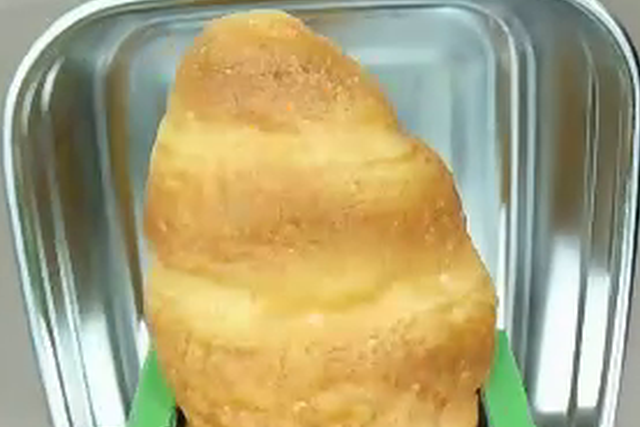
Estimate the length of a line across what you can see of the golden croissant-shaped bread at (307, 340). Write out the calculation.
Actual size ≈ 4.9 cm
Opposite edges: (151, 340), (493, 340)
Apparent size = 493 - 151 = 342 px
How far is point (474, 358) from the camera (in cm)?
11.5
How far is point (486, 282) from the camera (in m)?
0.120
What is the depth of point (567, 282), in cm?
19.7
